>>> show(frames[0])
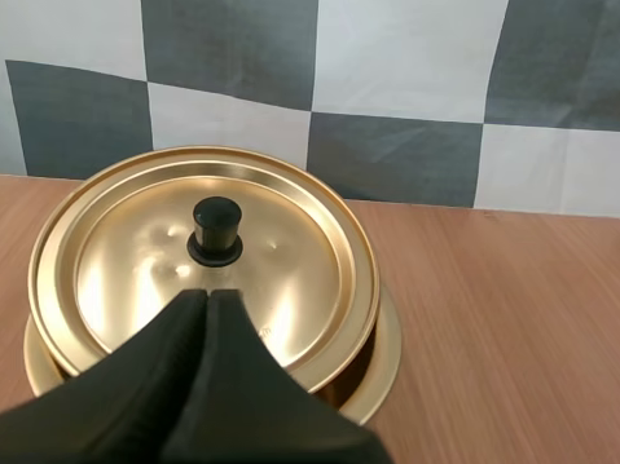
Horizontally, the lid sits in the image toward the left.
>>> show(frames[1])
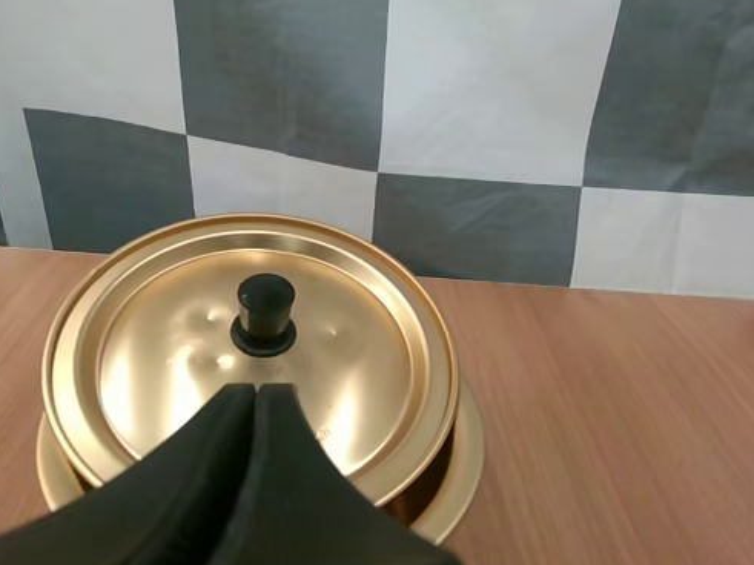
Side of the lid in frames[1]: left.
